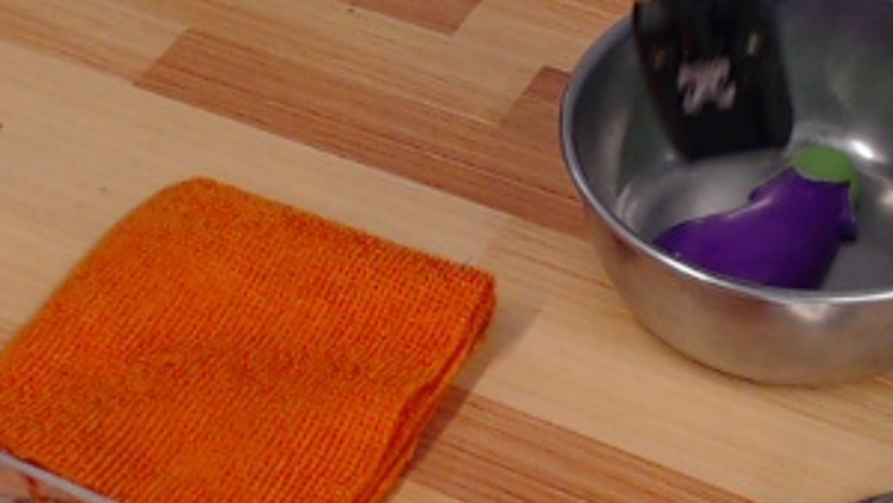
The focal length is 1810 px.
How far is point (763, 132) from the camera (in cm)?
40.2
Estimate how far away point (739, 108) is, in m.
0.398
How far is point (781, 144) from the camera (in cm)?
39.9
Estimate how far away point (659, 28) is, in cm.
37.0
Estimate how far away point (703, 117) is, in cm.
40.0
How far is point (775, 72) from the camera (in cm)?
37.7
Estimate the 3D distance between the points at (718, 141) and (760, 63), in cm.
3.3
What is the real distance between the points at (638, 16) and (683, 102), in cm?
2.9
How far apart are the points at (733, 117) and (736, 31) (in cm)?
3.4
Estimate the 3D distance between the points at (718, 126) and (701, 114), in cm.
0.5
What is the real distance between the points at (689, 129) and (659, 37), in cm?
3.1
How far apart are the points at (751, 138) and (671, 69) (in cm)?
3.5
